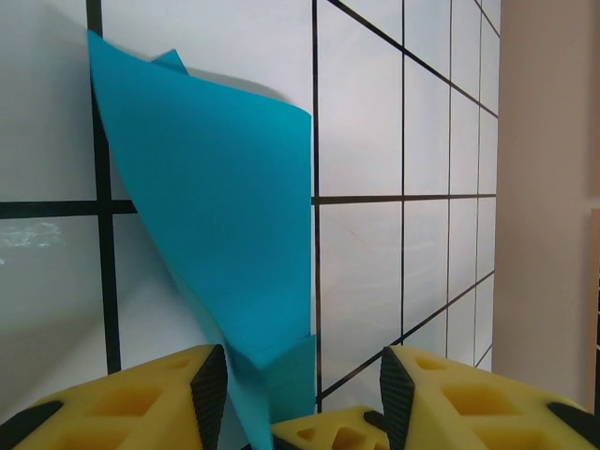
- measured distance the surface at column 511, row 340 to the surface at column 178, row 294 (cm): 57.2
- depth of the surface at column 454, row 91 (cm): 33.6
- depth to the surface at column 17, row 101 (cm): 8.7
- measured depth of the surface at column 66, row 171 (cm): 9.6
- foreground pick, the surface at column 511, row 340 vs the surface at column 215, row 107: surface at column 215, row 107
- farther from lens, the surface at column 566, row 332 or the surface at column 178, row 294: surface at column 566, row 332
